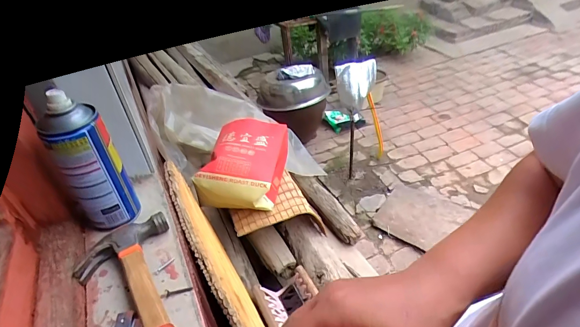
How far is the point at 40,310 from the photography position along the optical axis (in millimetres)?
357

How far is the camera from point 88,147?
1.275 feet

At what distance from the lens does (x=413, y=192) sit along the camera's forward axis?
92.44 inches

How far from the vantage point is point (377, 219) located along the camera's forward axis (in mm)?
2240

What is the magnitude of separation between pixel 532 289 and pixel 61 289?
43.3cm

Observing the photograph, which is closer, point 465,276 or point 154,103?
point 465,276

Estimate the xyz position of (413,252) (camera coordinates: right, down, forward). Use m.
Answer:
(0.746, 0.538, 2.074)

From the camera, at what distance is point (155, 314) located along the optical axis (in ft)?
1.106

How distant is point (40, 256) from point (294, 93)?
8.210 feet

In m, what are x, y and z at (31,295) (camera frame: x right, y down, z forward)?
(-0.276, 0.141, 0.367)

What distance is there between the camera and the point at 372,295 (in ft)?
0.763

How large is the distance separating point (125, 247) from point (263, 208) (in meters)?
0.742

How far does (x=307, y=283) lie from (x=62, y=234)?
810 mm

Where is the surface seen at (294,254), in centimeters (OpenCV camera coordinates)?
(1.7, 32.9, 124.0)

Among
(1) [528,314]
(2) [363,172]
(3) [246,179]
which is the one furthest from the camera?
(2) [363,172]

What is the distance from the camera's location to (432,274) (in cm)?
25.5

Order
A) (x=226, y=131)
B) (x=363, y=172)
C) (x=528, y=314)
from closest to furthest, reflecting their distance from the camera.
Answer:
(x=528, y=314)
(x=226, y=131)
(x=363, y=172)

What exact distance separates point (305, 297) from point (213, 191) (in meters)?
0.457

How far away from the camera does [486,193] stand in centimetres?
233.8

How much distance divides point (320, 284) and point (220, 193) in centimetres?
44.7

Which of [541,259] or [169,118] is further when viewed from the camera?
[169,118]

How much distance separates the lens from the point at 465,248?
0.889 ft
